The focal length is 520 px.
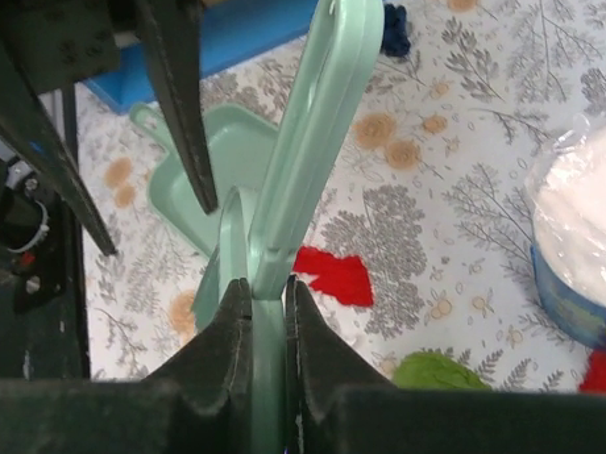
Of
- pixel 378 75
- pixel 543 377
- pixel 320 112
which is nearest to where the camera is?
pixel 320 112

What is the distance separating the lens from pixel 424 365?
0.353 metres

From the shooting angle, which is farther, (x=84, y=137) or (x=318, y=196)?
(x=84, y=137)

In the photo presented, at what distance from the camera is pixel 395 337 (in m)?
0.390

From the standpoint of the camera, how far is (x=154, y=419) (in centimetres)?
3.3

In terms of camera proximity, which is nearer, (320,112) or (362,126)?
(320,112)

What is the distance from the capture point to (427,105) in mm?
468

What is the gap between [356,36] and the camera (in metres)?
0.088

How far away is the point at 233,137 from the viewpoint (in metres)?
0.546

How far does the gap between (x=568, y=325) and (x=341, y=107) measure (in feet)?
0.964

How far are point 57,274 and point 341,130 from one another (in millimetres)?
539

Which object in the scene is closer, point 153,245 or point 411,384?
point 411,384

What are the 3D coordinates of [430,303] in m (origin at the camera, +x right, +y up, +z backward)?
(0.095, -0.057, -0.392)

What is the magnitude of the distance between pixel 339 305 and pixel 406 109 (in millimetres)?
191

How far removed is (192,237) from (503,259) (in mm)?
283

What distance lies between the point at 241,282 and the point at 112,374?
1.280ft

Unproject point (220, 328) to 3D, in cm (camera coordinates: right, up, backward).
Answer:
(-1.7, -2.1, -10.5)

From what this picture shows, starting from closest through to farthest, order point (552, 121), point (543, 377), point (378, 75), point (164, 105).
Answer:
point (164, 105) < point (543, 377) < point (552, 121) < point (378, 75)

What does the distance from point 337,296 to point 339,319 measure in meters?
0.018

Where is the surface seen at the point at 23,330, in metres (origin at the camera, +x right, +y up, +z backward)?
(-0.304, -0.113, -0.545)

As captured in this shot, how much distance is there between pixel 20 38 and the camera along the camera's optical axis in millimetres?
180

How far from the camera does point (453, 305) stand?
1.261ft

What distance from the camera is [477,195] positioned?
41.4 centimetres
